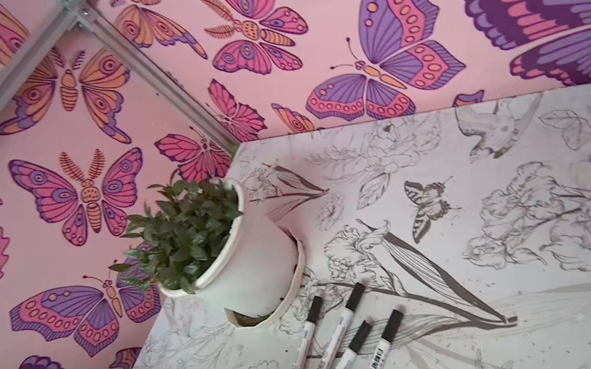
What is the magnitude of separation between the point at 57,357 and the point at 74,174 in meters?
0.318

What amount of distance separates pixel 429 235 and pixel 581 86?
0.787 ft

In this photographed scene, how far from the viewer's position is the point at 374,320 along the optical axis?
1.365 feet

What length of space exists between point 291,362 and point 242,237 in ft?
0.560

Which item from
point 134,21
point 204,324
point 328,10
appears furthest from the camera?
point 134,21

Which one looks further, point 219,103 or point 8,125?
point 219,103

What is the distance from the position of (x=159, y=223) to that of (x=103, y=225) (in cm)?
35.8

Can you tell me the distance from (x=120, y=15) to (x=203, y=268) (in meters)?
0.517

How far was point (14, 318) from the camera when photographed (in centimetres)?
66.1

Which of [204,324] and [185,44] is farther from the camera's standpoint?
[185,44]

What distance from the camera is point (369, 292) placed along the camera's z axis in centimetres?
44.1

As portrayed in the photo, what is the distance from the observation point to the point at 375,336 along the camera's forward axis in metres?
0.404

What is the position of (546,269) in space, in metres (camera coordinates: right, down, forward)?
(0.247, 0.078, 0.321)

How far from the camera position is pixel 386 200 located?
50.4 cm

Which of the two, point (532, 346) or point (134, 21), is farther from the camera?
point (134, 21)

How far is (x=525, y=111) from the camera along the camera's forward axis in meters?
0.431

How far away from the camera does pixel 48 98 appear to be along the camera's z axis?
718 mm

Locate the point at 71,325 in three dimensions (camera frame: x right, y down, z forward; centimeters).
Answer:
(-41.6, 25.3, 71.1)

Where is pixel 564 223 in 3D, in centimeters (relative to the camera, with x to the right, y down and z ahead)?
(27.3, 3.7, 33.3)

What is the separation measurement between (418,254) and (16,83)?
68.6cm

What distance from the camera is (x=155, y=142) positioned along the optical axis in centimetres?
83.7

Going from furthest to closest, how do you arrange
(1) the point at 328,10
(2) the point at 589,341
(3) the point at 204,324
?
(3) the point at 204,324 → (1) the point at 328,10 → (2) the point at 589,341

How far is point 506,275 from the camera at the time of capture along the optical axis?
342mm
